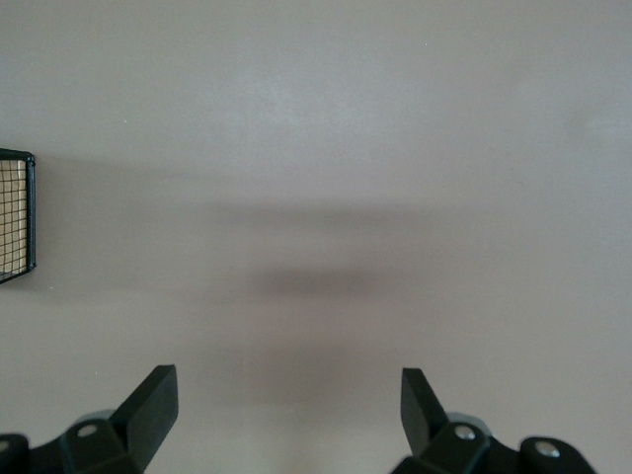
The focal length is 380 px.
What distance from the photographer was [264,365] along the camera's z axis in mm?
557

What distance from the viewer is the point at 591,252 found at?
21.21 inches

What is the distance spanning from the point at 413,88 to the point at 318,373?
1.366ft

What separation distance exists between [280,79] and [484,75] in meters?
0.26

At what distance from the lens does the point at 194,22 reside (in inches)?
18.15

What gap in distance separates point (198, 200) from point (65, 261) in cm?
20.3

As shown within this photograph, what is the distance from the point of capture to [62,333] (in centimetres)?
53.7

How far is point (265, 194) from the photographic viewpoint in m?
0.51

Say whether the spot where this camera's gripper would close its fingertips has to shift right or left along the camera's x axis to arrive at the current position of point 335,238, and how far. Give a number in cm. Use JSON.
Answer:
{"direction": "right", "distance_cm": 3.4}

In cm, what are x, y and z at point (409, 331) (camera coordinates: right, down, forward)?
(13.2, 13.5, 55.3)

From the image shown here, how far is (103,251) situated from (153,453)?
0.46m

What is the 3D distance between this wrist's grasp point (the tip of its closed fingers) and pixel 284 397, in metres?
0.44

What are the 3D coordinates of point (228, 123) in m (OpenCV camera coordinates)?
(-0.115, -0.146, 0.487)

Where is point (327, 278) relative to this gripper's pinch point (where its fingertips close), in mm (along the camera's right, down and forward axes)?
(23, -3, 370)

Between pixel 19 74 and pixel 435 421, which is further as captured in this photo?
pixel 19 74

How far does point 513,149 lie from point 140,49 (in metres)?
0.49

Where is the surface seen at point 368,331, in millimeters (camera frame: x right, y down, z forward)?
(73, 134, 551)

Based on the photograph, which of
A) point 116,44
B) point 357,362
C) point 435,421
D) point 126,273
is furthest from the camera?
point 357,362

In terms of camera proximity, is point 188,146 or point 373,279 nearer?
point 188,146

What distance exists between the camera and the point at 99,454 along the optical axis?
0.319ft

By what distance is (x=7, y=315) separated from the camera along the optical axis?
52.8 centimetres

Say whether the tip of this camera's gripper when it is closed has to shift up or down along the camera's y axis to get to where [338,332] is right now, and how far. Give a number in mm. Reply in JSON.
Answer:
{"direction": "down", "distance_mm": 75}

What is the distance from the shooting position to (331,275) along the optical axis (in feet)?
1.75

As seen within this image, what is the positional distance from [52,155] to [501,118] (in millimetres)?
583

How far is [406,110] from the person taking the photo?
490 millimetres

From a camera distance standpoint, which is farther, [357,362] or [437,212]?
[357,362]

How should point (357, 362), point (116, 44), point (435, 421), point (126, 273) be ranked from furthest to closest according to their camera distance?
point (357, 362) → point (126, 273) → point (116, 44) → point (435, 421)
